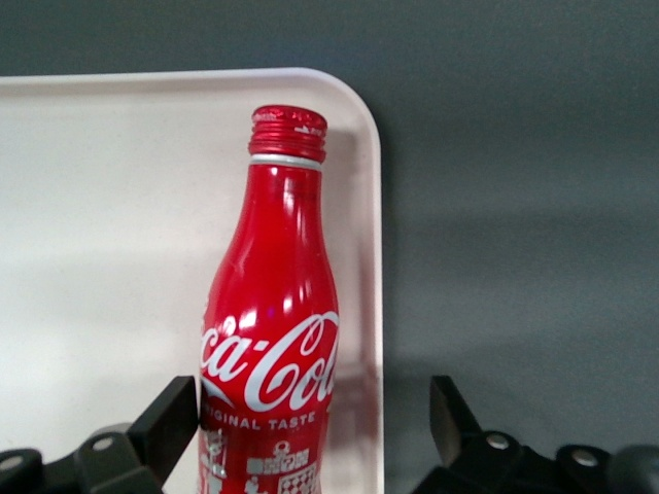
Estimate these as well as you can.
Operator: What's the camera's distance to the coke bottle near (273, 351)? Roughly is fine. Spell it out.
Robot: Thirteen centimetres
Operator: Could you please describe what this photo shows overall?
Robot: A red Coca-Cola bottle with a red screw cap lies on a white tray with rounded corners. The tray rests on a plain dark grey surface. Two black gripper fingers reach in from the bottom of the view.
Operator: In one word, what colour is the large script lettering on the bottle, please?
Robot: White
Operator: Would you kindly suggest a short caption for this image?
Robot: Red soda bottle on a pale tray
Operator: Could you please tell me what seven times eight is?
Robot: Fifty-six
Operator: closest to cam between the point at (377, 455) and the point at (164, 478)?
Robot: The point at (164, 478)
